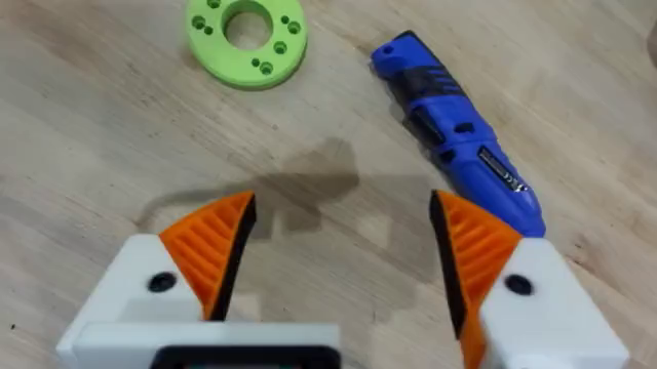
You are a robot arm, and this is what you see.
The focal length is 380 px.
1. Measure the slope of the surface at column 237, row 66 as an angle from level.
about 1°
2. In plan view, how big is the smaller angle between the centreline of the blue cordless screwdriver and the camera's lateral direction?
about 54°
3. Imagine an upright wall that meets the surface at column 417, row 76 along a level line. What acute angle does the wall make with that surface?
about 78°
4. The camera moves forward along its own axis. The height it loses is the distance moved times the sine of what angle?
about 80°
